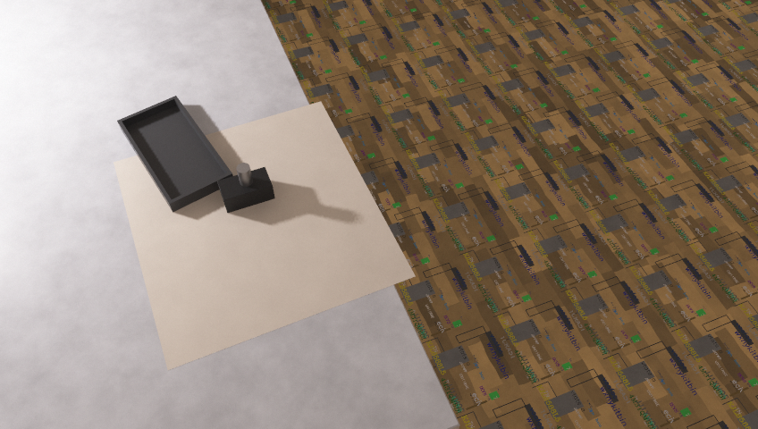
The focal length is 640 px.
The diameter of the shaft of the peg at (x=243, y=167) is 23 mm.
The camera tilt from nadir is 36°.
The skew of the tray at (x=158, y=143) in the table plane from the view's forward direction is 36°.
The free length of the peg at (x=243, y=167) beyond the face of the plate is 37 mm.
